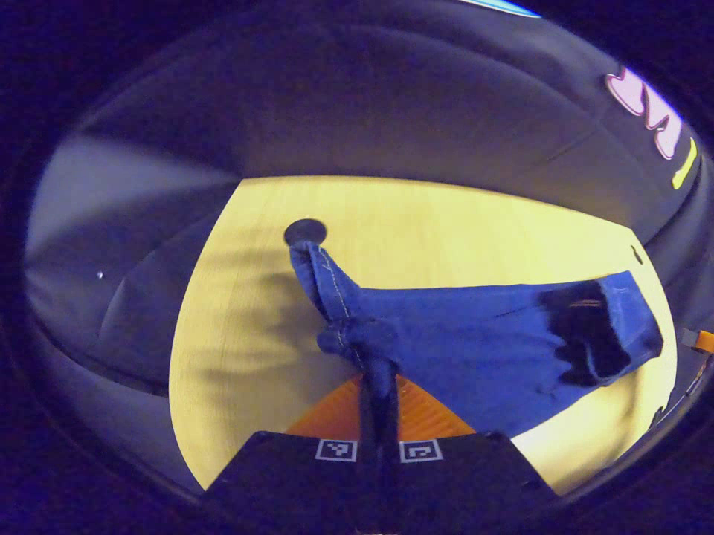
### the depth at the spot at x=419, y=149 in centimetres?
~22.7 cm

### Is the distance from the camera to the spot at x=300, y=309 smaller than the distance from the camera to the light wooden table at x=425, y=222? True or false?
true

### Estimate the true distance between the spot at x=300, y=309 and the light wooden table at x=425, y=222. In centimetres, please.
~16.6 cm

### The spot at x=372, y=224: how much farther than the spot at x=270, y=400 in centimetres?
~9.4 cm

### How far does the spot at x=487, y=218 sit from the spot at x=326, y=212 in centimetres?
~19.8 cm

### Let me know the depth of the spot at x=262, y=362. In centimetres, please.
~16.7 cm

### What's the distance between the spot at x=270, y=400 and the spot at x=372, y=224 in centimetres?
~21.1 cm

### What's the range from the camera to the spot at x=326, y=212 in centimetres?
~24.9 cm

